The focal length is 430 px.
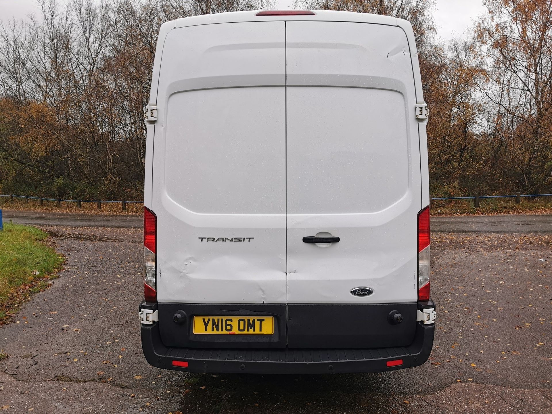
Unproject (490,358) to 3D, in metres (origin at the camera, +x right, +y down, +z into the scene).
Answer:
(2.13, 1.50, 4.25)

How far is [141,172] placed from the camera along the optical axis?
2714cm

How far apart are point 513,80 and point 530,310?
2192 cm

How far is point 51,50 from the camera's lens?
93.5 ft

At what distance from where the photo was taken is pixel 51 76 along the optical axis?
91.3 feet

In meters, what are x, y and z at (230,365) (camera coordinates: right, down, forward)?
(-0.30, 1.05, 2.84)

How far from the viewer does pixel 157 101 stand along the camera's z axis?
2.96m

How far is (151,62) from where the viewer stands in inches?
873

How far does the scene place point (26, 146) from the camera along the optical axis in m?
29.4

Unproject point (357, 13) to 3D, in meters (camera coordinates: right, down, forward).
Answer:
(0.56, -1.34, 2.96)

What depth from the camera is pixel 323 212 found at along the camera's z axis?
9.40 ft

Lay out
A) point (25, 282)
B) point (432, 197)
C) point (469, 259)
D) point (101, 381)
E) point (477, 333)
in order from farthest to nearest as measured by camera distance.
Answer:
point (432, 197) → point (469, 259) → point (25, 282) → point (477, 333) → point (101, 381)

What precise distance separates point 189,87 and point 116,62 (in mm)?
22701

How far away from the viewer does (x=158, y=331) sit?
3.00 meters

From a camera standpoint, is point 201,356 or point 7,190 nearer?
point 201,356

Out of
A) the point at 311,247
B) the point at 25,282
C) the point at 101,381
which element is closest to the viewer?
the point at 311,247

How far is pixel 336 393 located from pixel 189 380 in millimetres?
1283

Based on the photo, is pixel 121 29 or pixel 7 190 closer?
pixel 121 29

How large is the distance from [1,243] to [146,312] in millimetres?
8732

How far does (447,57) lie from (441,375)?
2633 centimetres

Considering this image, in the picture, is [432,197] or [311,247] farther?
[432,197]

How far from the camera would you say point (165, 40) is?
2988 millimetres

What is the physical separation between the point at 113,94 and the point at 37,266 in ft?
56.7
